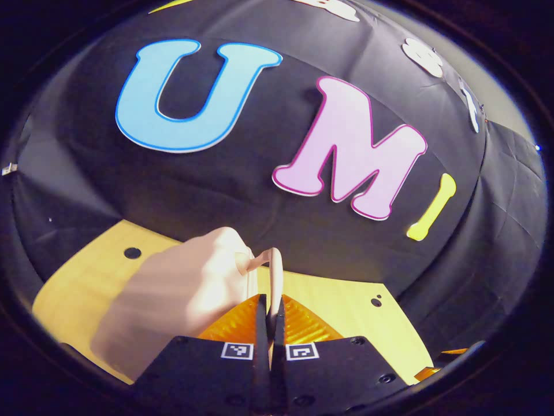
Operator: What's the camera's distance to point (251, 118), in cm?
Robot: Estimated at 32.5 cm.
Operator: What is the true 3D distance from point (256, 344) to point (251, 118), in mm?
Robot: Best guess: 381 mm.
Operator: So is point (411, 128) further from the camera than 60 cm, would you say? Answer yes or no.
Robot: No.
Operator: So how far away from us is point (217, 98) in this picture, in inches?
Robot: Point (217, 98) sits about 11.3 in away.
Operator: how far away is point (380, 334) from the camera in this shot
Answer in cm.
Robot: That's 41.8 cm.
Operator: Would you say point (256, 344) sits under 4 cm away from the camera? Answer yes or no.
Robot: No.
